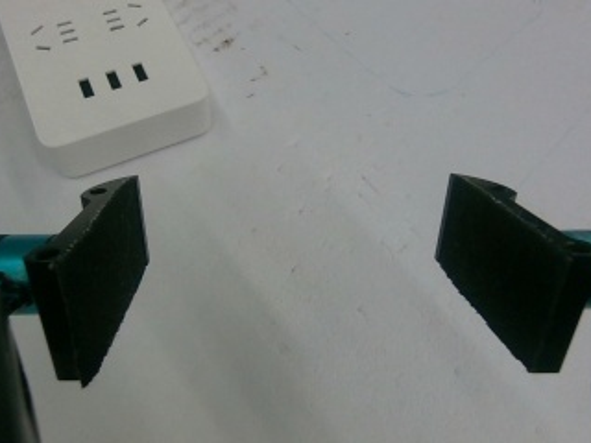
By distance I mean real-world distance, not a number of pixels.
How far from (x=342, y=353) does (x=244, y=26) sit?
0.21 m

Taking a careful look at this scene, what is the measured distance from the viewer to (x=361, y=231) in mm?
219

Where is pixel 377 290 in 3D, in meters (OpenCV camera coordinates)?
(0.041, 0.035, 0.208)

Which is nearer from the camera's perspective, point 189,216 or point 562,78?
point 189,216

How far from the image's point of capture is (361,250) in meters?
0.21

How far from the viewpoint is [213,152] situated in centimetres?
22.3

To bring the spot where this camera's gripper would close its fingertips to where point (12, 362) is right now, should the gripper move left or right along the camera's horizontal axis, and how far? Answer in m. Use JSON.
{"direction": "left", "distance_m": 0.038}

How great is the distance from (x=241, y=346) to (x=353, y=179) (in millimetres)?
110

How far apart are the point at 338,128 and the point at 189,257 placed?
118 mm

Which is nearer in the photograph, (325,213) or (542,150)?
(325,213)

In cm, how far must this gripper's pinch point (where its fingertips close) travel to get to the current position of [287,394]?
9.9

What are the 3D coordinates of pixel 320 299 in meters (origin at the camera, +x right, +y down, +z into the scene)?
(0.012, 0.039, 0.201)

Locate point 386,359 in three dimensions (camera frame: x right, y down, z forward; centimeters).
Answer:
(4.3, 6.5, 19.5)

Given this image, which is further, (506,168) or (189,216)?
(506,168)

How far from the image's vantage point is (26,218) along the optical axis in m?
0.19

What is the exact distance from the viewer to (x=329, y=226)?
217 mm

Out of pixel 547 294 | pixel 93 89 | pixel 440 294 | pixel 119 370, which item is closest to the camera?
pixel 547 294

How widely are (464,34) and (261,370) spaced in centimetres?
26.8

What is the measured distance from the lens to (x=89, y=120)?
184 mm

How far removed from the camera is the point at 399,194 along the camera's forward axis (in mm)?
233

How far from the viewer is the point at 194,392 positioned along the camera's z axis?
17.4 cm

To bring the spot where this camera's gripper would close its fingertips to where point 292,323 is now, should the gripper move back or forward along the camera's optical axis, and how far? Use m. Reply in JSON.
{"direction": "forward", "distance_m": 0.081}

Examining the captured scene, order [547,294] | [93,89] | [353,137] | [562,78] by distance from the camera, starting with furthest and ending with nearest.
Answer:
[562,78], [353,137], [93,89], [547,294]

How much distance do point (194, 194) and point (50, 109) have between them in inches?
3.17

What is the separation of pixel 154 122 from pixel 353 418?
169 mm

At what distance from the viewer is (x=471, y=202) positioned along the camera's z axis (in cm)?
10.0

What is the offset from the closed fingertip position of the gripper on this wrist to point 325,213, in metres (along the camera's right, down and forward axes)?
(0.017, -0.011, 0.107)
